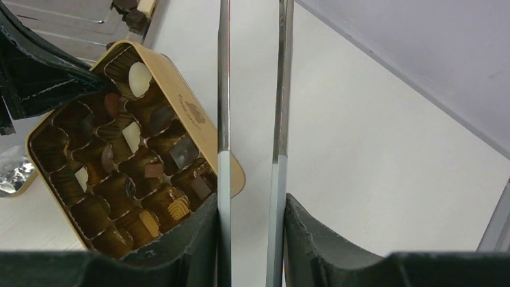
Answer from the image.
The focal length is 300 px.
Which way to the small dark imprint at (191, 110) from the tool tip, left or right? left
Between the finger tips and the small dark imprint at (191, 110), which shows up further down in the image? the finger tips
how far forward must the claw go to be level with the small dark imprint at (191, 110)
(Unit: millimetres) 141
